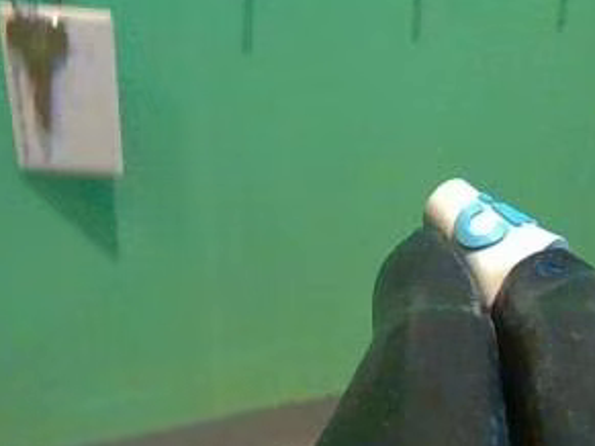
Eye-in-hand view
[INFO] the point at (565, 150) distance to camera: 51.7 cm
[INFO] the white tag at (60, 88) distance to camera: 39.1 cm
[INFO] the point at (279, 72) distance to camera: 43.2 cm
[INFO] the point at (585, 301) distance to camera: 7.8 cm
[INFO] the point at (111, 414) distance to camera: 50.8 cm
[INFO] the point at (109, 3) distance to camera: 39.1 cm
